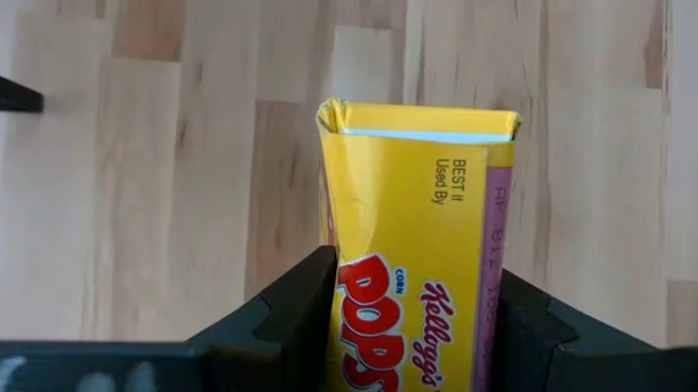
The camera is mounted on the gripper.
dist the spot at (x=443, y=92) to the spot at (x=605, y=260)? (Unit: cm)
15.2

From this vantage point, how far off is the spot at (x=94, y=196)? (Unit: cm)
22.6

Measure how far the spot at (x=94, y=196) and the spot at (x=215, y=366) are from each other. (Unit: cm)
23.0

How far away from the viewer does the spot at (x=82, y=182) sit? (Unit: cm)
22.6

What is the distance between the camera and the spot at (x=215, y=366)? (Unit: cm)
3.8

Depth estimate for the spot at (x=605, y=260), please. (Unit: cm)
25.0

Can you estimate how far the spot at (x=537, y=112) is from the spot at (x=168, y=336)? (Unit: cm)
26.1

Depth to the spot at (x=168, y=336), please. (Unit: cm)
22.6

